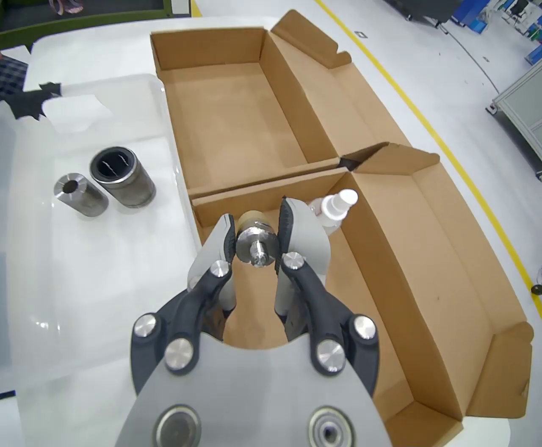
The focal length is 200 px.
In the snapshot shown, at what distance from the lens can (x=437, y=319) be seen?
22.8 cm

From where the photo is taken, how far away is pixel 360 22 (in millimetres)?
2074

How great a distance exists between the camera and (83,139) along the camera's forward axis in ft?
0.930

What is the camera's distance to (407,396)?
0.794 feet

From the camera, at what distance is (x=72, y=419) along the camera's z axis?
0.190 meters

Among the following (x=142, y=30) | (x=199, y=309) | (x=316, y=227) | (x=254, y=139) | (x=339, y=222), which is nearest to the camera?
(x=199, y=309)

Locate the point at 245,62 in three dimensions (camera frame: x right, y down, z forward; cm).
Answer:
(-3.8, -32.8, 42.2)

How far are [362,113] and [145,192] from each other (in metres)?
0.473

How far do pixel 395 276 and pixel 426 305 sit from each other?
0.047 metres

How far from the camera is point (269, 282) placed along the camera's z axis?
0.270 metres

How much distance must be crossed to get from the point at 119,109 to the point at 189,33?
20.4 centimetres

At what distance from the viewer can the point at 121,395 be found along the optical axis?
20.7 cm

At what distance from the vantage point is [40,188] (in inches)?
10.49

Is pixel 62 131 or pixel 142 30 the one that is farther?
pixel 142 30

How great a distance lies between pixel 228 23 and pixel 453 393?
0.786m

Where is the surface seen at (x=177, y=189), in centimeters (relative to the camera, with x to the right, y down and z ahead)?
(-12.8, -3.8, 30.1)

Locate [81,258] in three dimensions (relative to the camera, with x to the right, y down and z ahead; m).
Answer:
(-0.232, 0.055, 0.250)

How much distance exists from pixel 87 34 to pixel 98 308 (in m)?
0.566

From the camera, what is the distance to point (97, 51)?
383mm

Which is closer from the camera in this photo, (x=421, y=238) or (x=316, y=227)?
(x=316, y=227)

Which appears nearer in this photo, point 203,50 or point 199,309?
point 199,309

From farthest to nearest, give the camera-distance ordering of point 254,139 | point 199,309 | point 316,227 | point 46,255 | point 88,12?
1. point 88,12
2. point 254,139
3. point 46,255
4. point 316,227
5. point 199,309

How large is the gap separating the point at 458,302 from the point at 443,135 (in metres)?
1.932
